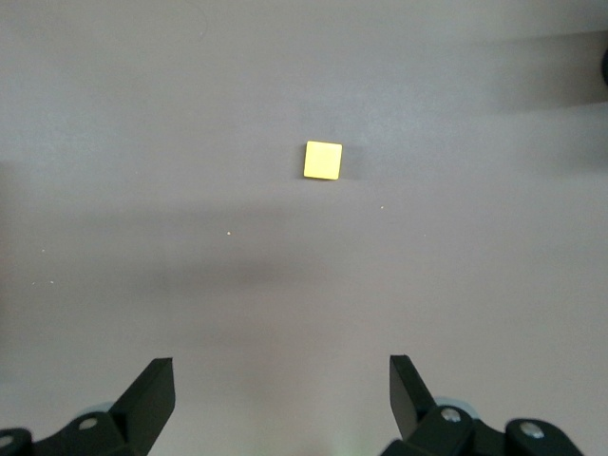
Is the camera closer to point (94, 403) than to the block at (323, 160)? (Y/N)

N

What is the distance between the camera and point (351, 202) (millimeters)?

approx. 576 millimeters

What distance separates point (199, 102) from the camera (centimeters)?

approx. 55.6 centimeters

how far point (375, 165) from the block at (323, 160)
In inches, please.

approx. 3.7 inches

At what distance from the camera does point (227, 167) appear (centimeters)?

approx. 57.3 centimeters

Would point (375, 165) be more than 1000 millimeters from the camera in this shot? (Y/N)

N

